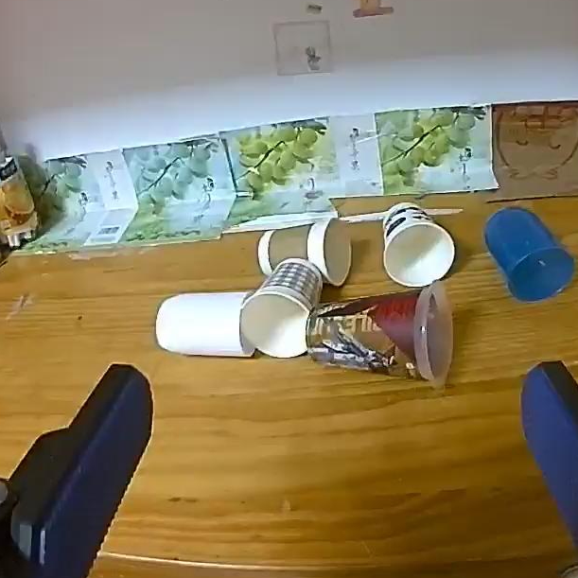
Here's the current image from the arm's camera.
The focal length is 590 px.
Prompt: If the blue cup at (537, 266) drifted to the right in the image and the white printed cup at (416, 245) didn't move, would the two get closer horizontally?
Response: no

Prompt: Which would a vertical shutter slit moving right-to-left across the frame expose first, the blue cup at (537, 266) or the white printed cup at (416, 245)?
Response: the blue cup

